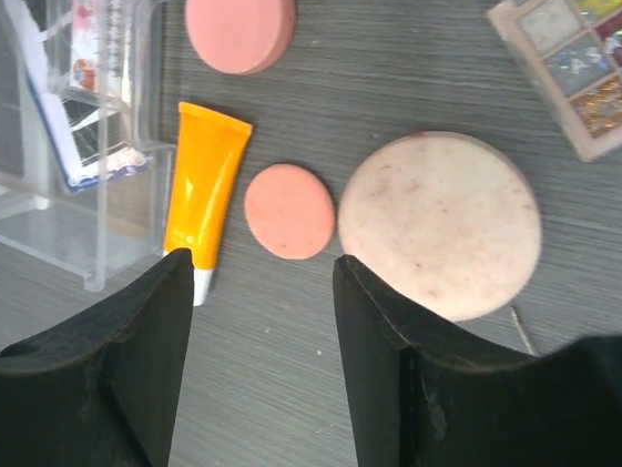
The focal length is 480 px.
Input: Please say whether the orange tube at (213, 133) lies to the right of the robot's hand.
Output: no
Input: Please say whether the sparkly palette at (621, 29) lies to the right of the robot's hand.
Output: yes
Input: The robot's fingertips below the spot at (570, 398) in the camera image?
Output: no
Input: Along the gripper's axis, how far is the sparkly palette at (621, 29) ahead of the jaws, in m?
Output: 0.078 m
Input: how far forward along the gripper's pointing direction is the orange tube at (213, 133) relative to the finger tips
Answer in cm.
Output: 11.7 cm
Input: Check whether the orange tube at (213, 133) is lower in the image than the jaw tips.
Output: no
